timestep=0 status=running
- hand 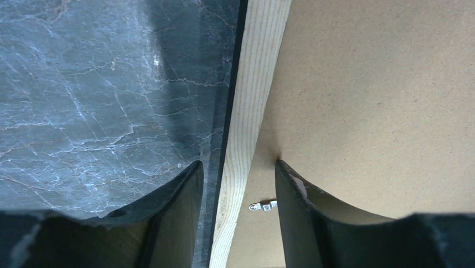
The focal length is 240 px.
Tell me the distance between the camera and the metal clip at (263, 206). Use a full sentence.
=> The picture puts the metal clip at (263, 206) at a depth of 17.8 cm.
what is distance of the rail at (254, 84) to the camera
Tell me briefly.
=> The rail at (254, 84) is at a depth of 11.0 cm.
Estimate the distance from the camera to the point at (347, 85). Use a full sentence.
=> From the lens, the point at (347, 85) is about 12.4 cm away.
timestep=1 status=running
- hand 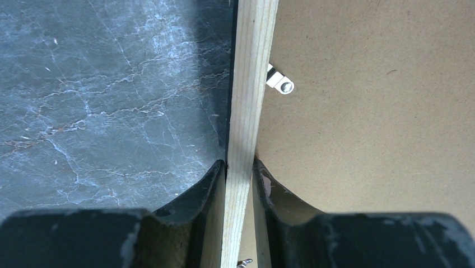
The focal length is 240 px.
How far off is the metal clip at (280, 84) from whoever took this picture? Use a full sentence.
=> From where the picture was taken, the metal clip at (280, 84) is about 12.5 cm away.
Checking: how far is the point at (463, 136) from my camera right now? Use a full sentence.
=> The z-distance from the camera to the point at (463, 136) is 15.9 cm.
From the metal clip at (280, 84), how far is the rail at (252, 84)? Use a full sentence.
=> In the real scene, the metal clip at (280, 84) and the rail at (252, 84) are separated by 2.0 cm, point to point.
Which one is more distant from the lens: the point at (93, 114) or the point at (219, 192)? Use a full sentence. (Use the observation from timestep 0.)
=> As for the point at (93, 114) and the point at (219, 192), the farther away is the point at (219, 192).
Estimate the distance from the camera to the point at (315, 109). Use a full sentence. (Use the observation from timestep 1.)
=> The z-distance from the camera to the point at (315, 109) is 13.8 cm.
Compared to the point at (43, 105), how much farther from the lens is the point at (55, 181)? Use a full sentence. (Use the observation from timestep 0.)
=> The camera's distance to the point at (55, 181) is greater than its distance to the point at (43, 105) by 3.4 cm.
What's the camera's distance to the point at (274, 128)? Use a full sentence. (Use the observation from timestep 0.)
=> The z-distance from the camera to the point at (274, 128) is 13.5 cm.
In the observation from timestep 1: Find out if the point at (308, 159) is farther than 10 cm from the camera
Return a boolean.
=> True
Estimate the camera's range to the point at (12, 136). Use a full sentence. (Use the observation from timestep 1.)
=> The distance between the lens and the point at (12, 136) is 13.5 cm.
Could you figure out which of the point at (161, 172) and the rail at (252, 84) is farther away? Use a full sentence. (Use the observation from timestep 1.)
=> Seen from the camera, of the point at (161, 172) and the rail at (252, 84) the further one is the point at (161, 172).
